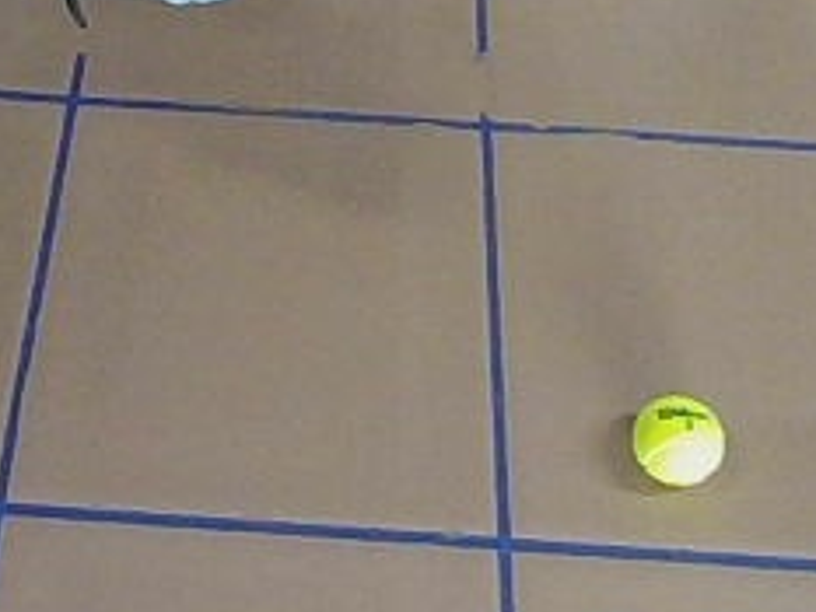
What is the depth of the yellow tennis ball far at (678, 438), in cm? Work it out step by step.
Edge pixels: (632, 438), (723, 438)
True size ≈ 6.9 cm
Size in the image = 723 − 632 = 91 px
Focal length ≈ 1290 px
Distance from the camera = focal length × true size ÷ size in the image = 1290 × 6.9 ÷ 91 = 97.8 cm
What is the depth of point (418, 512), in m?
1.02
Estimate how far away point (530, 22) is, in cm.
131.1
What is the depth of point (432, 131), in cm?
123.1
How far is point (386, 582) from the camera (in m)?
0.99
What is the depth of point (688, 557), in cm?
100.1
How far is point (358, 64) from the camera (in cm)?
127.9
